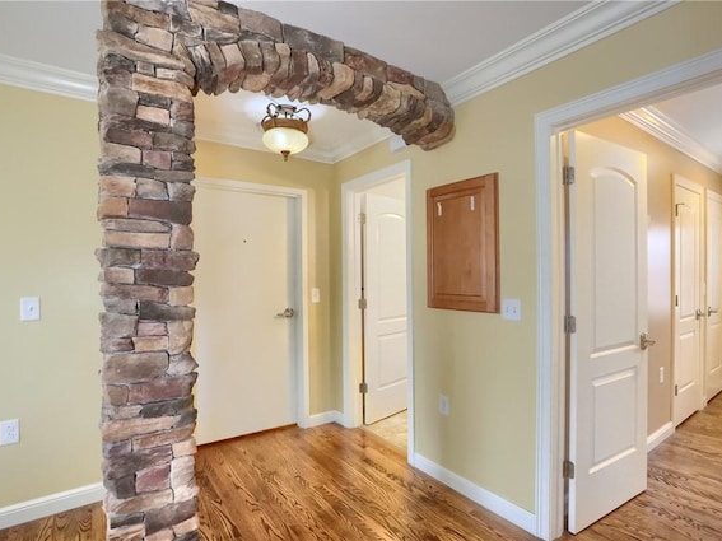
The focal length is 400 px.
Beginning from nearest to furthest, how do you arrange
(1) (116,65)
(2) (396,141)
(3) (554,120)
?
(1) (116,65) → (3) (554,120) → (2) (396,141)

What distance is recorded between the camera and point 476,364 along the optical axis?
226 centimetres

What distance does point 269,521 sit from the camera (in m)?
2.14

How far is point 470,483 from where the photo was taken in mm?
2288

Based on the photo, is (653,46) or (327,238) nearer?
(653,46)

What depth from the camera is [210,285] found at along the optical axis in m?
3.06

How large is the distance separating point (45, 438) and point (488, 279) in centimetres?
258

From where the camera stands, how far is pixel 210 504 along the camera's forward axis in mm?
2295

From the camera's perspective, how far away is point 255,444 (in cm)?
310

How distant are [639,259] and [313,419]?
2728 mm

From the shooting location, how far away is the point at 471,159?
2.27 m

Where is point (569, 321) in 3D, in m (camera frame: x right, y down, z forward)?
(1.05, 0.25, 1.96)

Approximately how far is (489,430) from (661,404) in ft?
5.83

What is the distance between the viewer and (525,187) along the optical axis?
199 cm

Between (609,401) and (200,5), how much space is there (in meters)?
2.63

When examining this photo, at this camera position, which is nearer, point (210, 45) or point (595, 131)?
point (210, 45)

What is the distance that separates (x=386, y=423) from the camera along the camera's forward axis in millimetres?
3516

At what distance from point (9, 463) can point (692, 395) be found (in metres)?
4.97

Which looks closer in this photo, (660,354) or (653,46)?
(653,46)

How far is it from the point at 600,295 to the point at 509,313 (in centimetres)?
48

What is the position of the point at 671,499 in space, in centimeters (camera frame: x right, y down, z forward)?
(178, 131, 222)

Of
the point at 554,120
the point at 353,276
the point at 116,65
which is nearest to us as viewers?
the point at 116,65

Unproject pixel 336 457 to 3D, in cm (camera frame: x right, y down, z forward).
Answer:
(-17, 134, 286)
